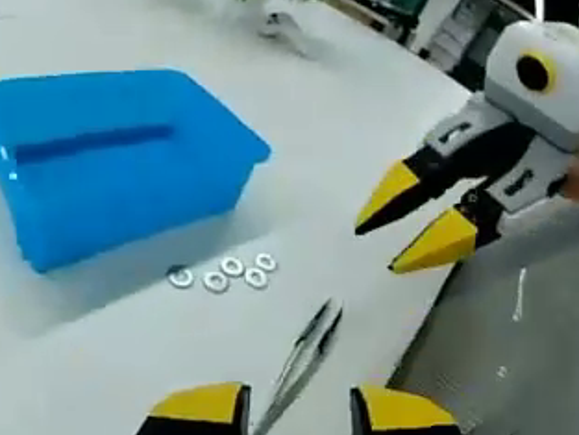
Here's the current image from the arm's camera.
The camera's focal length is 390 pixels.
depth of the blue container located at (119, 160)
(in inches) Format: JSON -> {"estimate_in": 10.4}
What's the z-distance of pixel (407, 300) from the camera? (in inches) Format: JSON -> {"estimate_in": 11.4}
Give me the depth of pixel (6, 374). (in inches) Format: JSON -> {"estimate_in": 5.1}
